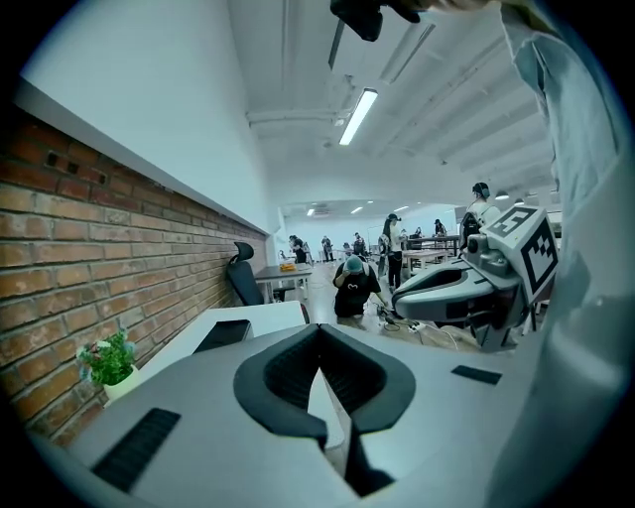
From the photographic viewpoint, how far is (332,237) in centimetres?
512.0

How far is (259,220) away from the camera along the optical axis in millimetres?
2211

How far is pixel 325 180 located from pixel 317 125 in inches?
49.86

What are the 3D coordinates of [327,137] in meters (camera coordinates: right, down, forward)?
(0.233, -2.291, 2.527)

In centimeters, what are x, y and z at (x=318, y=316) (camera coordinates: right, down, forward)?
(4.6, 102.7, 233.2)

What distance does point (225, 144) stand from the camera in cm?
95.8

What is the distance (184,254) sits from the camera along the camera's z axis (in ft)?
2.245

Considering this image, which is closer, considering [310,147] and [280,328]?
[280,328]

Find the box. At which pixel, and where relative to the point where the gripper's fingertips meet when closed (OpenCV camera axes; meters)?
(223,335), offset (-0.325, 0.232, 0.320)

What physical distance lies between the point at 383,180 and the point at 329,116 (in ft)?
7.617

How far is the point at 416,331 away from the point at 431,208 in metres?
4.903

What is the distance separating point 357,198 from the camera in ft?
11.377

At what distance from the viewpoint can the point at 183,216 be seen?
0.684 metres

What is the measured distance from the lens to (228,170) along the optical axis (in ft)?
3.472

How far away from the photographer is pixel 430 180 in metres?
3.475

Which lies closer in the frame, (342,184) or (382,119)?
(382,119)

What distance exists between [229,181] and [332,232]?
420.5 centimetres

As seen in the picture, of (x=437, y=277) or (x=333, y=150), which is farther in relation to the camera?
(x=333, y=150)
